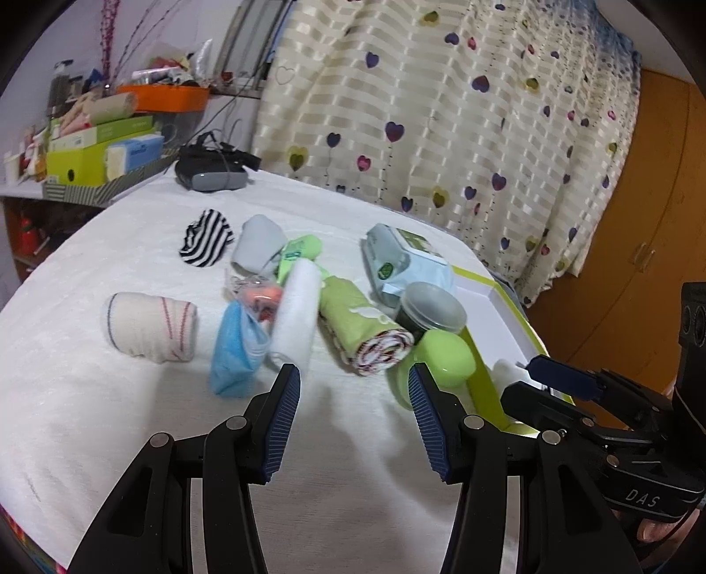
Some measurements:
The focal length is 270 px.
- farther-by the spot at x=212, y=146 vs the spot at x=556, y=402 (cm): 30.0
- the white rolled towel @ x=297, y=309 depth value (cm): 19.7
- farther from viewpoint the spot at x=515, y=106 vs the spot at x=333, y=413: spot at x=515, y=106
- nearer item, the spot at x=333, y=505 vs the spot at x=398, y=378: spot at x=333, y=505
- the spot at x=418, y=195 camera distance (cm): 79.1
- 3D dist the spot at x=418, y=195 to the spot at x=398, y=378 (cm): 70.7
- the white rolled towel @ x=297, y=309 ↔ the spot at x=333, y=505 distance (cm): 14.0
